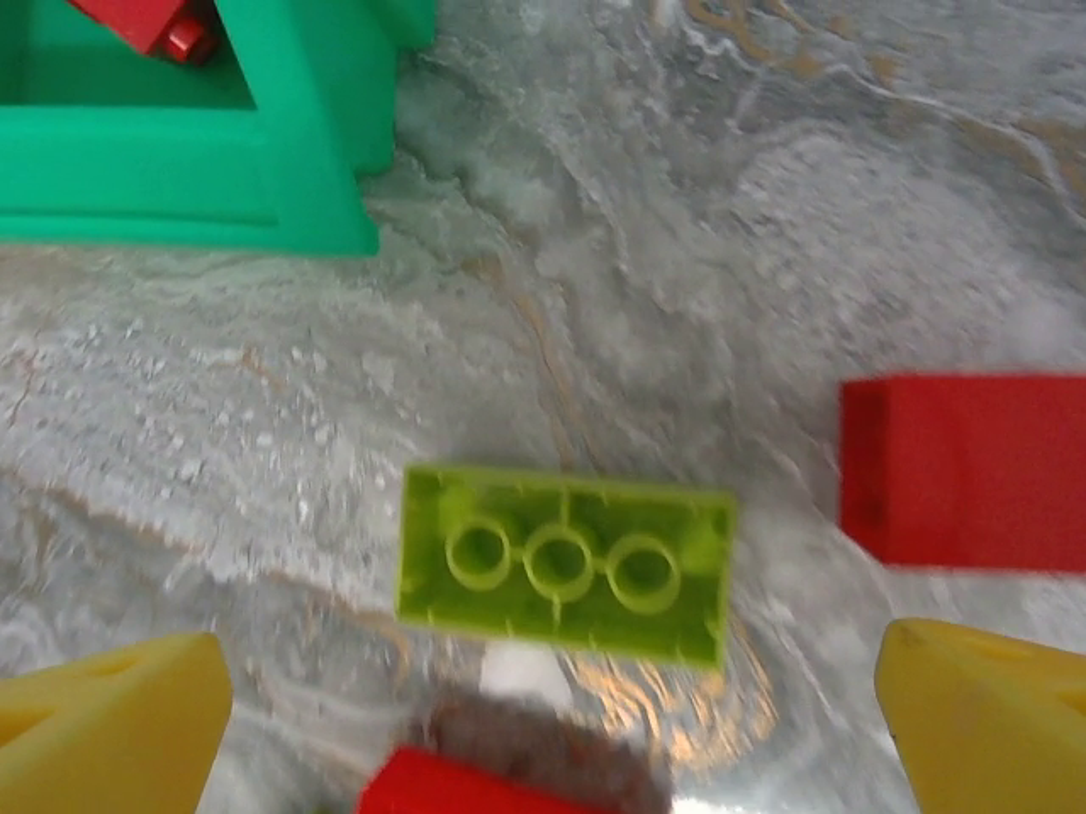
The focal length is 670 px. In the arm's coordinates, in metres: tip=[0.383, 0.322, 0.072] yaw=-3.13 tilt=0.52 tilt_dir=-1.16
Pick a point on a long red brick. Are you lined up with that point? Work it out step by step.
Long red brick: pixel (968, 467)
Going straight down, the gripper lands at: (591, 598)
Gap right in the image ≈ 0.062 m
Gap up in the image ≈ 0.025 m
Image right, in the arm's axes = (cos(yaw), sin(yaw)) = (cos(-3.13), sin(-3.13)) = (-1.000, -0.012)
Image up, in the arm's axes = (-sin(yaw), cos(yaw)) = (0.012, -1.000)
Move = gap right * image right + gap up * image up = 0.062 * (-1.000, -0.012) + 0.025 * (0.012, -1.000) = (-0.062, -0.026) m
Target = tip + move = (0.383, 0.322) + (-0.062, -0.026) = (0.321, 0.296) m
Length of the move = sqrt((-0.062)^2 + (-0.026)^2) = 0.067 m
Lined up (within 0.02 m)? 0.067 >= 0.02, so no
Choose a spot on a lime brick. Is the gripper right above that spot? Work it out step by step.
Lime brick: pixel (565, 560)
Going straight down, the gripper lands at: (591, 598)
Gap right in the image ≈ -0.005 m
Gap up in the image ≈ 0.007 m
Image right, in the arm's axes = (cos(yaw), sin(yaw)) = (cos(-3.13), sin(-3.13)) = (-1.000, -0.012)
Image up, in the arm's axes = (-sin(yaw), cos(yaw)) = (0.012, -1.000)
Move = gap right * image right + gap up * image up = -0.005 * (-1.000, -0.012) + 0.007 * (0.012, -1.000) = (0.005, -0.007) m
Target = tip + move = (0.383, 0.322) + (0.005, -0.007) = (0.388, 0.315) m
Length of the move = sqrt(0.005^2 + (-0.007)^2) = 0.009 m
Lined up (within 0.02 m)? 0.009 < 0.02, so yes
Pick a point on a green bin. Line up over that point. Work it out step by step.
Green bin: pixel (255, 170)
Going straight down, the gripper lands at: (591, 598)
Gap right in the image ≈ -0.053 m
Gap up in the image ≈ 0.079 m
Image right, in the arm's axes = (cos(yaw), sin(yaw)) = (cos(-3.13), sin(-3.13)) = (-1.000, -0.012)
Image up, in the arm's axes = (-sin(yaw), cos(yaw)) = (0.012, -1.000)
Move = gap right * image right + gap up * image up = -0.053 * (-1.000, -0.012) + 0.079 * (0.012, -1.000) = (0.054, -0.078) m
Target = tip + move = (0.383, 0.322) + (0.054, -0.078) = (0.437, 0.244) m
Length of the move = sqrt(0.054^2 + (-0.078)^2) = 0.095 m
Lined up before the move (within 0.02 m)? 0.095 >= 0.02, so no
